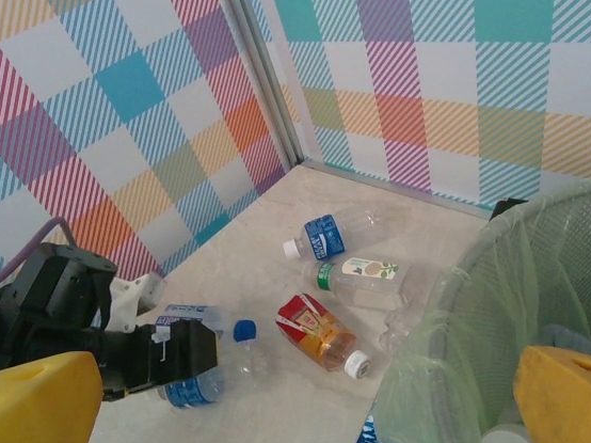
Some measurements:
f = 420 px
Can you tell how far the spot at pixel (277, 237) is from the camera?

The camera is 74.7 cm from the spot at pixel (277, 237).

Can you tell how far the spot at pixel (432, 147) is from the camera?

The camera is 67.4 cm from the spot at pixel (432, 147).

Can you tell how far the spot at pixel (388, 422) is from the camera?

The camera is 21.5 cm from the spot at pixel (388, 422).

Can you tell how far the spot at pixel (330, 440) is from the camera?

The camera is 46.3 cm from the spot at pixel (330, 440).

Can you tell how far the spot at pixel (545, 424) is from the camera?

The camera is 8.4 cm from the spot at pixel (545, 424).

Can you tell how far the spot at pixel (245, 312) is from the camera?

The camera is 64.1 cm from the spot at pixel (245, 312).

